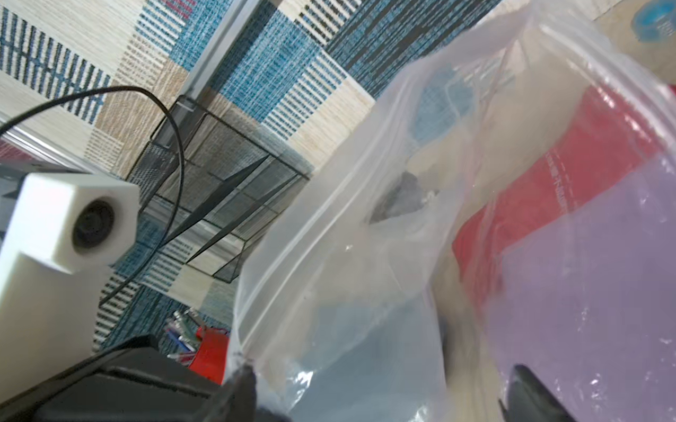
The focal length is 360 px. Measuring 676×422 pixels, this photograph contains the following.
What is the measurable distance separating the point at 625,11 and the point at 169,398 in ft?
2.002

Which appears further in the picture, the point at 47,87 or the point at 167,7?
the point at 47,87

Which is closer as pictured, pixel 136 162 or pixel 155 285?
pixel 136 162

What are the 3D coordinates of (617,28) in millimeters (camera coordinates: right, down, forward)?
(372, -225, 415)

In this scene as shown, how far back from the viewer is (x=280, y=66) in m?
0.650

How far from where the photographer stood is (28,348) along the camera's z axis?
0.520 ft

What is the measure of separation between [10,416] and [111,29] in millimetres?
691

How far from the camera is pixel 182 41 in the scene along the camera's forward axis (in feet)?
2.121

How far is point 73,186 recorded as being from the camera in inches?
5.78

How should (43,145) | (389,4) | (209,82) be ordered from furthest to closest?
1. (43,145)
2. (209,82)
3. (389,4)

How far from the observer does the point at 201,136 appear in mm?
757

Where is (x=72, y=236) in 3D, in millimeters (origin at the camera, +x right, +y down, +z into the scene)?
(-102, 8, 154)

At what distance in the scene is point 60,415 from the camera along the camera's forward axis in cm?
14.5

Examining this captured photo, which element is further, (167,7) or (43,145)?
(43,145)

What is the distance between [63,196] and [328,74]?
55.1cm

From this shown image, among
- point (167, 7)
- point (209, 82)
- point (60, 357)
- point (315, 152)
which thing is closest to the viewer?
point (60, 357)

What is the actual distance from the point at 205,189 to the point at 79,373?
0.765 m

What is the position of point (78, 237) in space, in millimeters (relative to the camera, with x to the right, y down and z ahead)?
(-101, 9, 157)

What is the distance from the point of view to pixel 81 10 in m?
0.638

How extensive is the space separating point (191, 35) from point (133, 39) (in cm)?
11.2

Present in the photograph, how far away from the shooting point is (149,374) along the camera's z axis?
0.167 metres

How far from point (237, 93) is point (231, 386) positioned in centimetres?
68.7

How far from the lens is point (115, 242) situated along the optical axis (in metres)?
0.175
